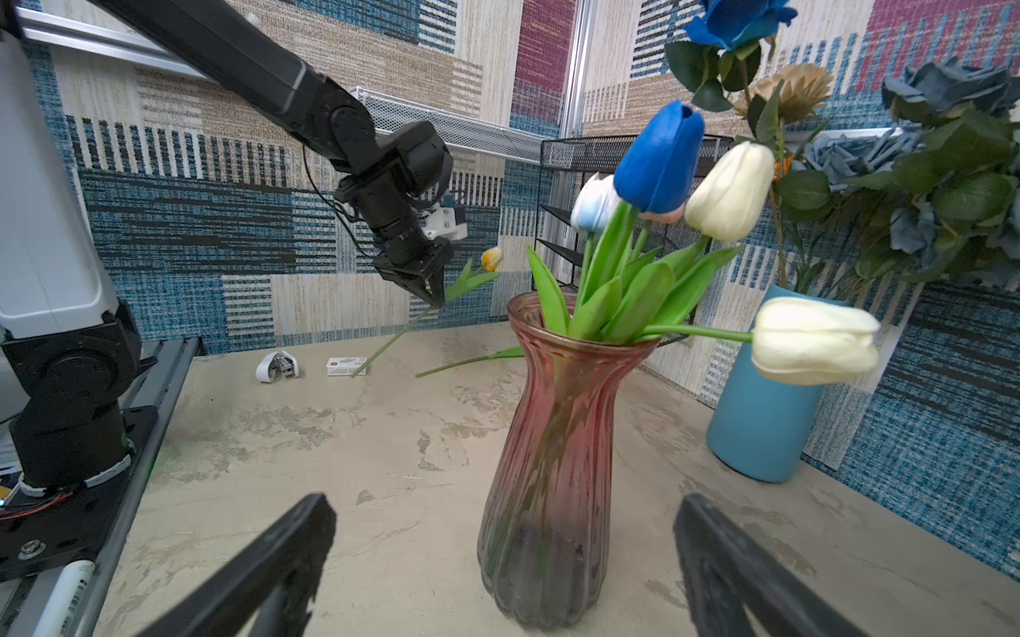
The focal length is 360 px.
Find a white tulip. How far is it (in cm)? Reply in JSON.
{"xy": [813, 341], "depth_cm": 14.8}
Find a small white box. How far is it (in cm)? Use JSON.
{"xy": [341, 366], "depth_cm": 56.7}
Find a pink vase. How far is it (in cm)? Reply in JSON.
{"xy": [543, 536], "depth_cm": 24.6}
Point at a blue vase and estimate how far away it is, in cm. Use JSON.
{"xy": [759, 428], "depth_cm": 42.1}
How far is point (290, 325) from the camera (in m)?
0.69
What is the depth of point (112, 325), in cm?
29.9
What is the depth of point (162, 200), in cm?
55.1
